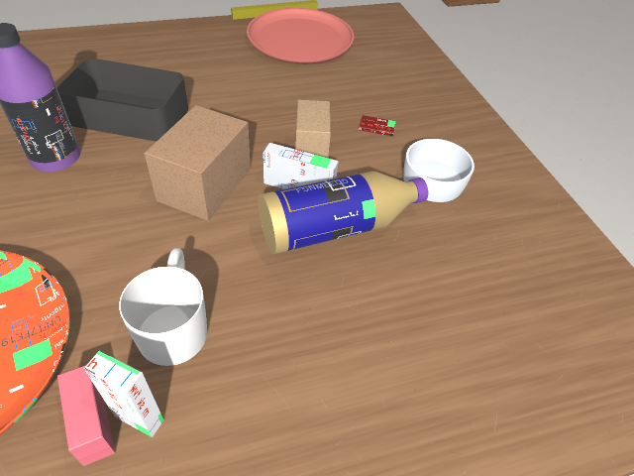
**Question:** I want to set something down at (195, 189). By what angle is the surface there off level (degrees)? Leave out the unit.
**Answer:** 90

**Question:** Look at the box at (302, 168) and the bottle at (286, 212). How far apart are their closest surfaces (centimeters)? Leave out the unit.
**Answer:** 0.8

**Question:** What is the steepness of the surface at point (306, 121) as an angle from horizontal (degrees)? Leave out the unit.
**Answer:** 0

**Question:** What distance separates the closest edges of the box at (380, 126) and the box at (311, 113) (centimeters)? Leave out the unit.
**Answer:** 5.9

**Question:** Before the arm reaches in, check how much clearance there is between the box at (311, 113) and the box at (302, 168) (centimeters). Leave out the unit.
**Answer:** 1.6

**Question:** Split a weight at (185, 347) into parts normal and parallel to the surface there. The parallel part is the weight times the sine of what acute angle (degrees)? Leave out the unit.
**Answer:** 87

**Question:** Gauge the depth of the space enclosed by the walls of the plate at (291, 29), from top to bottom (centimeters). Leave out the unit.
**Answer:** 1.2

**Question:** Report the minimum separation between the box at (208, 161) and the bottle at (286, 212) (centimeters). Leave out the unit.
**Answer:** 5.6

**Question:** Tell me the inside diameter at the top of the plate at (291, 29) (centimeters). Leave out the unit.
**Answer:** 18.6

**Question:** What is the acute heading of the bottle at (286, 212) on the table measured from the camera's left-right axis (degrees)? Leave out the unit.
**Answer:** 20

